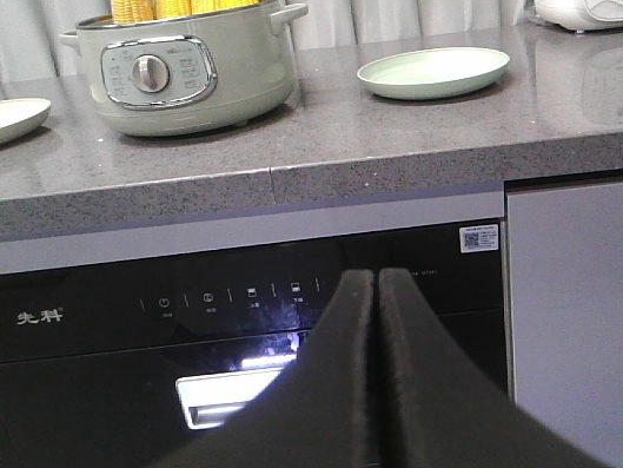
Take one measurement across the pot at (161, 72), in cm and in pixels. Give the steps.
Real size ≈ 23.6 cm
Edges: (89, 82), (293, 54)
Apparent size = √((293 - 89)² + (82 - 54)²) = 206 px
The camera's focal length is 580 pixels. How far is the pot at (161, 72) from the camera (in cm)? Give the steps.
Depth = focal length · real size / apparent size = 580 · 23.6 / 206 = 66.4 cm
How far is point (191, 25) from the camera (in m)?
0.62
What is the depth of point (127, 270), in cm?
61.8
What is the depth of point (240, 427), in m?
0.07
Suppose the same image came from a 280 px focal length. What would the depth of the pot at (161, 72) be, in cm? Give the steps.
Depth = focal length · real size / apparent size = 280 · 23.6 / 206 = 32.1 cm
